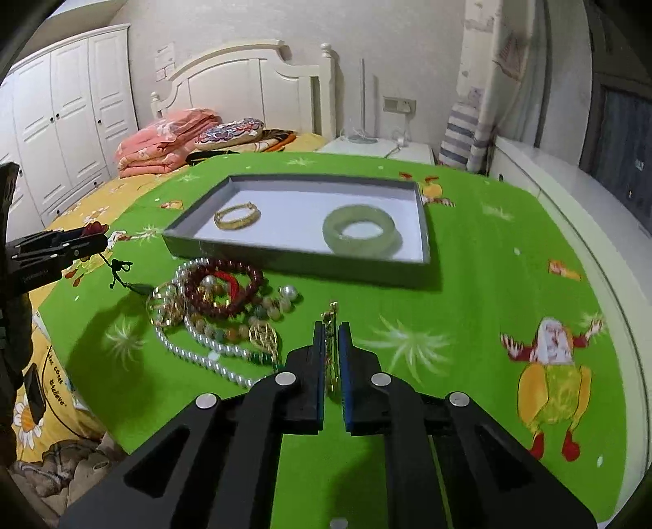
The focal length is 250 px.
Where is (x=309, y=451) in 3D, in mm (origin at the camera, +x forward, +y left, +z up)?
(125, 11, -112)

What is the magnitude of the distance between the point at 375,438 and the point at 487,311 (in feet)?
0.483

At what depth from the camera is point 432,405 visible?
6.9 cm

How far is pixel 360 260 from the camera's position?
0.210 m

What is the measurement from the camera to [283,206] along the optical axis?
33.5 cm

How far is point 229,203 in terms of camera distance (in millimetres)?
356

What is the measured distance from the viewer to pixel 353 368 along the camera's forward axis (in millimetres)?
87

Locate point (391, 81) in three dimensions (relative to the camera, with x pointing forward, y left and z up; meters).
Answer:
(1.019, -0.335, 0.984)

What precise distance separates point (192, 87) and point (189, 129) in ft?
1.565

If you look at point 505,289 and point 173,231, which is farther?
point 173,231

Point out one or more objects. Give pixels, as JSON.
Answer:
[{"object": "dark cord", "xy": [115, 265]}]

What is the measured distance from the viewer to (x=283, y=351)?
7.07 inches

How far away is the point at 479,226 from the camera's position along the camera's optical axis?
292 millimetres

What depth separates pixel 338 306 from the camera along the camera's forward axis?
21.0cm

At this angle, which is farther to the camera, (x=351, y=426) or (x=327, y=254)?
(x=327, y=254)

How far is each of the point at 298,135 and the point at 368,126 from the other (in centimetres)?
39.9

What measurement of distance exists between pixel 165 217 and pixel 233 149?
833 millimetres

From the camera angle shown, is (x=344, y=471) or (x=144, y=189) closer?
(x=344, y=471)
